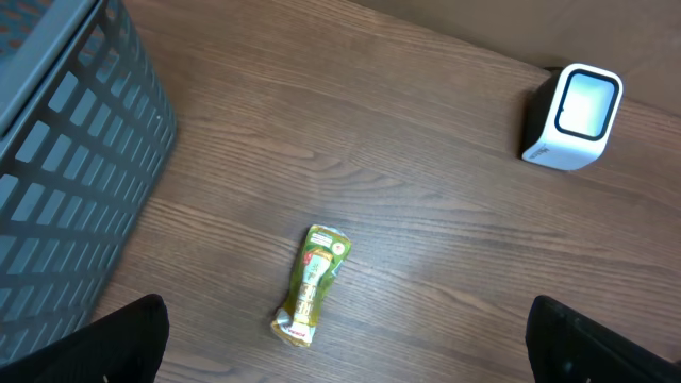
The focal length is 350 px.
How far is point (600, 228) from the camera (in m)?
0.50
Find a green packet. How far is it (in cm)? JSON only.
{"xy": [325, 250], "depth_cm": 39.8}
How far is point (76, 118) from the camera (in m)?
0.24
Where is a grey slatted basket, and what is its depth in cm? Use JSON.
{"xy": [88, 123], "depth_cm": 25.3}
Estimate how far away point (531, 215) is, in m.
0.49
